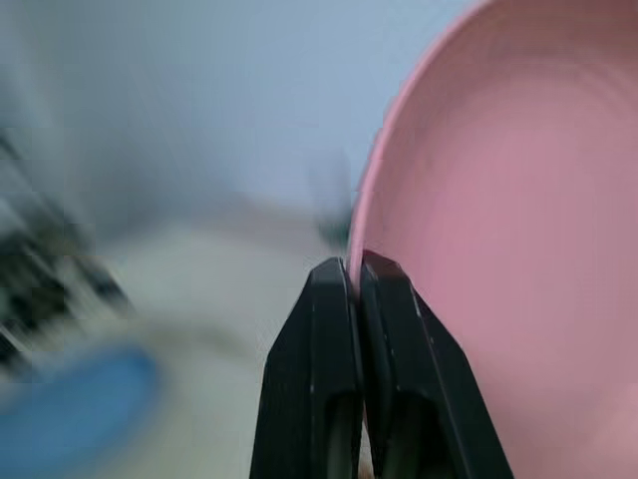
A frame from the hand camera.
Please determine how far apart the spot at pixel x=398, y=221 and the spot at pixel x=484, y=22 are.
(A) 24.1 cm
(B) 50.0 cm
(C) 11.6 cm
(D) 5.6 cm
D
What distance separates the spot at pixel x=171, y=229 from the camera?
(A) 48.2 cm
(B) 25.7 cm
(C) 90.4 cm
C
What is the distance between the camera and the spot at pixel x=491, y=123?
(A) 12.2 cm
(B) 23.9 cm
A
Distance between the spot at pixel x=171, y=229 and the spot at pixel x=491, y=123 please
(A) 87.2 cm
(B) 160.5 cm
A
How far is it from the spot at pixel x=446, y=198 over to the spot at pixel x=439, y=277?
(A) 2.4 cm
(B) 4.6 cm
A
the depth at the spot at pixel x=398, y=221?
(A) 22.4 cm
(B) 31.5 cm
(C) 11.3 cm
(D) 15.9 cm
C
